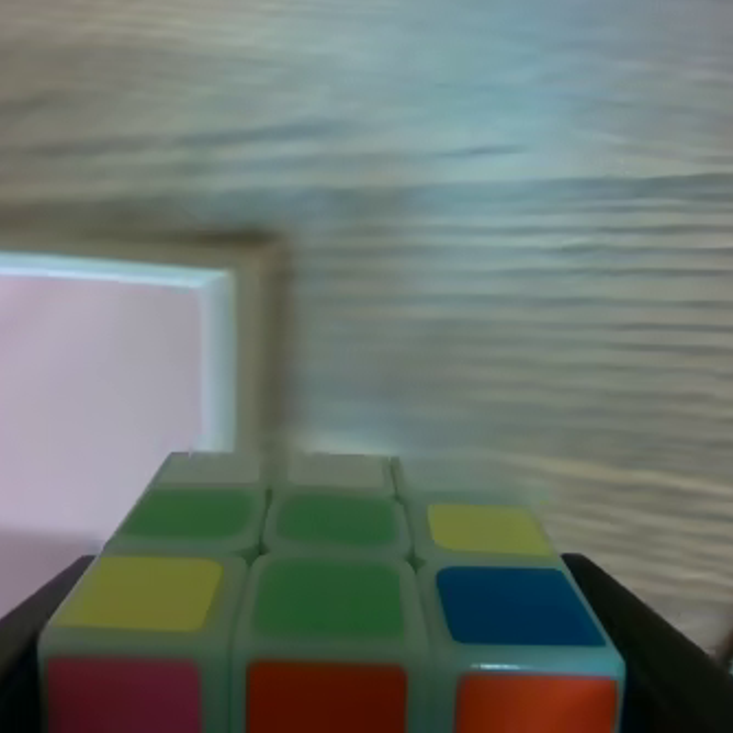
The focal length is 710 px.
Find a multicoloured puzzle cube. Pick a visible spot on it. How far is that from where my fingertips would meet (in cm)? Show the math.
Where the fingertips would meet: at (321, 596), depth ≈ 9.5 cm
Multicoloured puzzle cube: at (301, 600), depth ≈ 7.2 cm
Ahead = object depth - fingertip depth = 7.2 - 9.5 = -2.3 cm
Right of the fingertips ≈ -0.2 cm
Down from the fingertips ≈ -0.8 cm
Total distance = sqrt(ahead^2 + right^2 + down^2) = sqrt((-2.3)^2 + (-0.2)^2 + (-0.8)^2) = 2.4 cm
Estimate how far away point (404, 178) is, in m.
0.27
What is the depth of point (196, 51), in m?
0.27
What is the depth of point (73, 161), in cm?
27.8
